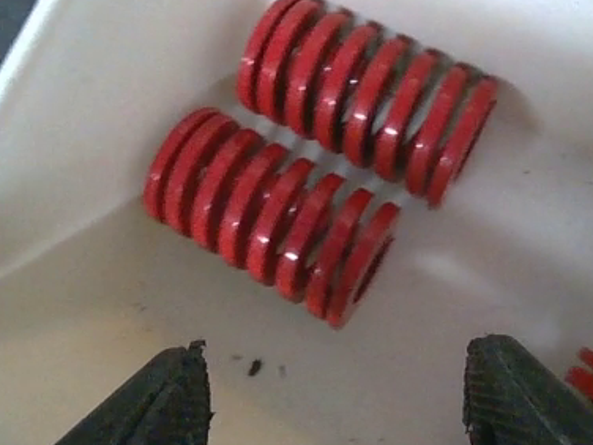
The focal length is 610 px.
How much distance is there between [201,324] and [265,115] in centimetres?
5.5

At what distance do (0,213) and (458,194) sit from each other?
3.81 inches

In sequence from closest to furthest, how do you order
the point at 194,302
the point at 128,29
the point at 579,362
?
the point at 128,29, the point at 579,362, the point at 194,302

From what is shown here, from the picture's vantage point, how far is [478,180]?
14.3 centimetres

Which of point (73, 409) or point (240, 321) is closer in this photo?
point (73, 409)

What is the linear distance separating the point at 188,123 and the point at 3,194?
42 mm

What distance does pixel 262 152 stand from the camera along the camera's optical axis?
13.4cm

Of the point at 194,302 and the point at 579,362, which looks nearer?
the point at 579,362

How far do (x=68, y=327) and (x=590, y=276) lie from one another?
0.12m

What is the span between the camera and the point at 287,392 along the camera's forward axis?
153 millimetres

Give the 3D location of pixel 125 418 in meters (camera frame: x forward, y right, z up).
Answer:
(0.071, -0.019, -0.022)

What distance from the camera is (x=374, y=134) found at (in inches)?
5.15

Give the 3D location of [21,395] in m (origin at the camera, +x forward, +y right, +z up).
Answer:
(0.113, -0.049, -0.030)

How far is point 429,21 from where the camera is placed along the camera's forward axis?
116mm

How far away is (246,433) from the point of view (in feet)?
0.47

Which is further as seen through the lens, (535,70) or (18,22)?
(18,22)

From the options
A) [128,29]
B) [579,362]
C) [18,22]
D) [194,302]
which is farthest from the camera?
[18,22]

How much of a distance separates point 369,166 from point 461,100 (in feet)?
0.08

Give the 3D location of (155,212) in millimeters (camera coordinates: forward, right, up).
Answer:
(138, -31, 2)

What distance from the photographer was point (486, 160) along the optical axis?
14.3cm

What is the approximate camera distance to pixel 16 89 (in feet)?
0.31

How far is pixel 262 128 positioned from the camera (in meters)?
0.15

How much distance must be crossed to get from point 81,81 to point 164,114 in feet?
0.09
